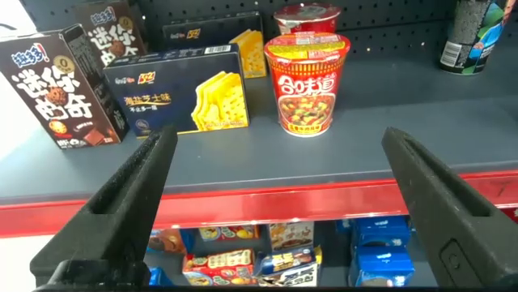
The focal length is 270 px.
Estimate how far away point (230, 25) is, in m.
0.414
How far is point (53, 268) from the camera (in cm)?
6.2
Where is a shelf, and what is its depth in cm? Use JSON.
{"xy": [243, 162], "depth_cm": 30.1}
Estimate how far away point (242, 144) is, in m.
0.327
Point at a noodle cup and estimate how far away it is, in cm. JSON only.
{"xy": [306, 85], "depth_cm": 27.6}
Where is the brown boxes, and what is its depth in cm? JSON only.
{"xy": [54, 89], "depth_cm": 30.3}
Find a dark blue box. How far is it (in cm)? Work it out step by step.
Position in the image: (182, 97)
Opposite edges: (116, 99), (245, 84)
Size in the image = sqrt((245 - 116)^2 + (99 - 84)^2) = 130 px
True size ≈ 15.7 cm
Distance from the camera = focal length * true size / size in the image = 270 * 15.7 / 130 = 32.6 cm
